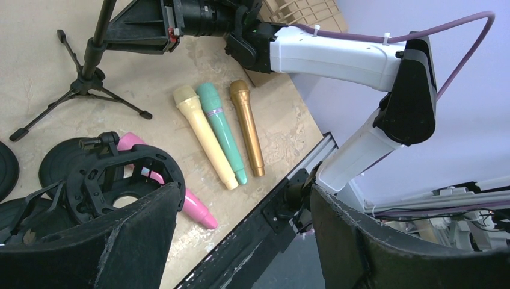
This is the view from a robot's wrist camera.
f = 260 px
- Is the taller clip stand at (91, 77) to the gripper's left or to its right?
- left
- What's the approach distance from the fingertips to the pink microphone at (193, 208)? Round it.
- roughly 6 in
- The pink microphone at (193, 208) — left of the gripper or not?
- yes
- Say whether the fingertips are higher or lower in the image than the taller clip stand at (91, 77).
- lower
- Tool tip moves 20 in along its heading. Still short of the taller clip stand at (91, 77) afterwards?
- no
